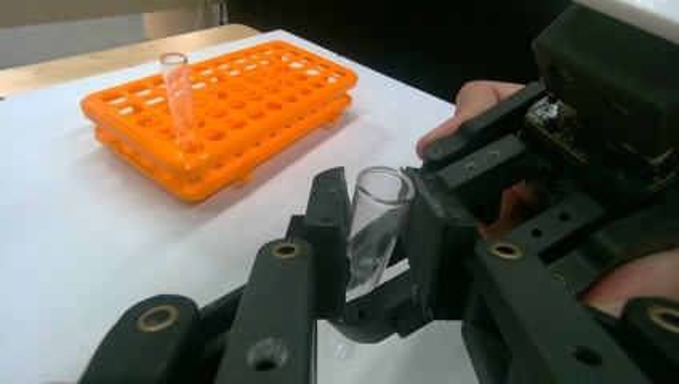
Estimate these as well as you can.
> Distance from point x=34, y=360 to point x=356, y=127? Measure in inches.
Roughly 13.0 inches
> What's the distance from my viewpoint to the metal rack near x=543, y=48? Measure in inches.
Can't see any metal rack
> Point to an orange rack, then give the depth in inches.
x=265, y=88, 13.2 inches
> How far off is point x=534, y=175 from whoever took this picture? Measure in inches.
Roughly 5.0 inches
